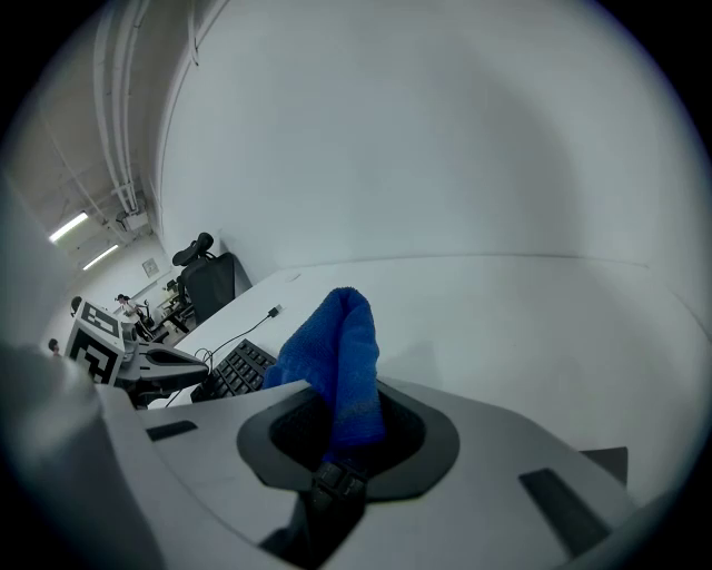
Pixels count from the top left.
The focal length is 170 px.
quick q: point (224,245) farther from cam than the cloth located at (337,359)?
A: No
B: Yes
B

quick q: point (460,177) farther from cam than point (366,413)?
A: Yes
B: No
A

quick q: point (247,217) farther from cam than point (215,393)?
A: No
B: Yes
B

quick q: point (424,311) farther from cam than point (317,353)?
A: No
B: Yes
B

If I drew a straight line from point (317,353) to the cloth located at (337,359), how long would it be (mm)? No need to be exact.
13 mm.

